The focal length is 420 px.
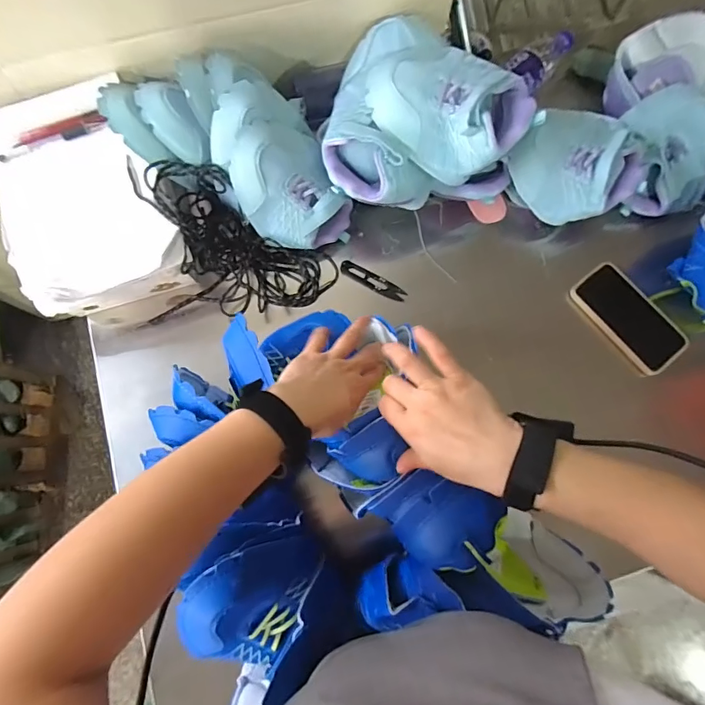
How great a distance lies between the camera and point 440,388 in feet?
1.11

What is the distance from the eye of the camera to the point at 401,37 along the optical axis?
548 mm

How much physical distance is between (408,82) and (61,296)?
484 millimetres

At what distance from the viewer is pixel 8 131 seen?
53.4cm

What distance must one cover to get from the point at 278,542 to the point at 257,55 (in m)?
0.65

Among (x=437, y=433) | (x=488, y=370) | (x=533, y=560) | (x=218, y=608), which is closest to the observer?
(x=437, y=433)

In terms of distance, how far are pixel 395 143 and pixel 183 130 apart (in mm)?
270

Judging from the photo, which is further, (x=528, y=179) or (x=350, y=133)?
(x=528, y=179)

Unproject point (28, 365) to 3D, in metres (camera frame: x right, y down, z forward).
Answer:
(-1.032, 0.040, 1.335)

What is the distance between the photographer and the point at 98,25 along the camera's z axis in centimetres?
52.2

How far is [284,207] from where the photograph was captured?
22.22 inches

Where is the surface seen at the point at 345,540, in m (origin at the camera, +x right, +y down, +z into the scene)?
(-0.010, 0.270, 0.602)

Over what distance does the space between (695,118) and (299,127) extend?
56.0cm

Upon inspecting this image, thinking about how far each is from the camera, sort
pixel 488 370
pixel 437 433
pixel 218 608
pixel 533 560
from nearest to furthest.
1. pixel 437 433
2. pixel 218 608
3. pixel 533 560
4. pixel 488 370

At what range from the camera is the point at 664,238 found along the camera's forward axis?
0.65m

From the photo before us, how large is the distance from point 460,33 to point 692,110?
35.1cm

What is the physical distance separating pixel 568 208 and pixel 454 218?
0.542 feet

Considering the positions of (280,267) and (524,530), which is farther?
(280,267)

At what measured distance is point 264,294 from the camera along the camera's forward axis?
0.60 metres

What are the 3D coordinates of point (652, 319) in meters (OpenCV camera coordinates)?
(0.426, -0.047, 0.595)

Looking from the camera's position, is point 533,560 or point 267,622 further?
point 533,560

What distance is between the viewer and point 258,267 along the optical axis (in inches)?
23.62

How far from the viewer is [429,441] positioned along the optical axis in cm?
32.8
